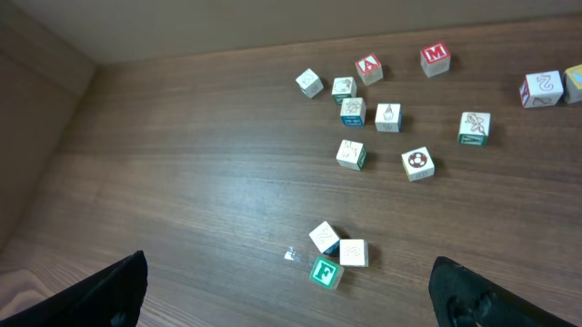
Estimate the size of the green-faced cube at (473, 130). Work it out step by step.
True size ~ 3.9 cm
Endpoints: (472, 144), (476, 112)
Apparent size = sqrt((476 - 472)**2 + (144 - 112)**2) = 32 px
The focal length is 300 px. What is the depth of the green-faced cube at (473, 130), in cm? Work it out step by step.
Depth = focal length * true size / apparent size = 300 * 3.9 / 32 = 36.6 cm
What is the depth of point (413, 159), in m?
0.366
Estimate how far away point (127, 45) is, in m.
0.724
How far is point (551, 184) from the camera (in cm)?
32.5
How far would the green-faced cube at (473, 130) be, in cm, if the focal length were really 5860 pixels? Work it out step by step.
Depth = focal length * true size / apparent size = 5860 * 3.9 / 32 = 714.2 cm
